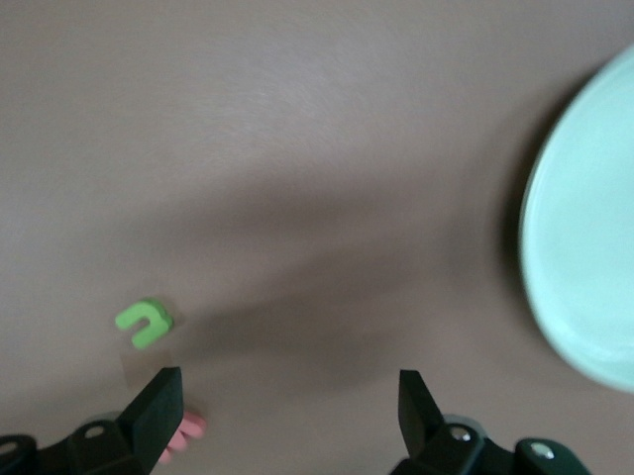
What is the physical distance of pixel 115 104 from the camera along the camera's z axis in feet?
0.647

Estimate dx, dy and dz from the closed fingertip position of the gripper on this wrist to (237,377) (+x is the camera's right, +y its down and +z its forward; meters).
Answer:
(-0.039, 0.024, 0.068)

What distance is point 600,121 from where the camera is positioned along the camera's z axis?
0.204 meters

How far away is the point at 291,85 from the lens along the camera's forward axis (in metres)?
0.199

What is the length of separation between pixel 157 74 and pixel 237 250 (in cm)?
10.1

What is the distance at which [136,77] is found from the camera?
0.640 ft

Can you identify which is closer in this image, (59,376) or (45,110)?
(45,110)

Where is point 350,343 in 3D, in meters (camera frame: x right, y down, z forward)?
(0.018, 0.063, 0.231)

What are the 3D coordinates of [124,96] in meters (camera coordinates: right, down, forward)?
(-0.101, -0.074, 0.197)

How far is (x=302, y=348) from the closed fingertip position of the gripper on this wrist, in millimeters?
67

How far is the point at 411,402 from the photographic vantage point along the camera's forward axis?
0.126 meters

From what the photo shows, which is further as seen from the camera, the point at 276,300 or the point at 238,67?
the point at 276,300

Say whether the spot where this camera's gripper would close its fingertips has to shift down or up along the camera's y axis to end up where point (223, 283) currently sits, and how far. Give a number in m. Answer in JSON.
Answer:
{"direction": "up", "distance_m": 0.034}

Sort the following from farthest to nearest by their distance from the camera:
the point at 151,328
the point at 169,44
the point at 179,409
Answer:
the point at 151,328, the point at 169,44, the point at 179,409

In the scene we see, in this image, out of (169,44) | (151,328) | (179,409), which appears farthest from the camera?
(151,328)

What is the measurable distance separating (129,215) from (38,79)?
8.0cm

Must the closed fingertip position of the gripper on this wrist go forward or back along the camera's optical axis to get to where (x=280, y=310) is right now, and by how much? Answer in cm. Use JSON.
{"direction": "forward", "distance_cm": 6.1}

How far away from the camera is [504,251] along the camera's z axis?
0.223 m

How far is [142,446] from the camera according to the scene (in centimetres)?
11.6

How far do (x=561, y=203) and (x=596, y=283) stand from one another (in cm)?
5.5

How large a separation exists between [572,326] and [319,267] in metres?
0.150

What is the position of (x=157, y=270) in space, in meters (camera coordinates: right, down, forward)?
(-0.092, 0.018, 0.216)

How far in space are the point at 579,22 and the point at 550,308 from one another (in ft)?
0.502

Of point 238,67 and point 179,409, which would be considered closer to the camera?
point 179,409

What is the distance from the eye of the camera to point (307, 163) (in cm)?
20.8

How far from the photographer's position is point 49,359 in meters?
0.225

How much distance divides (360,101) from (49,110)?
0.530 feet
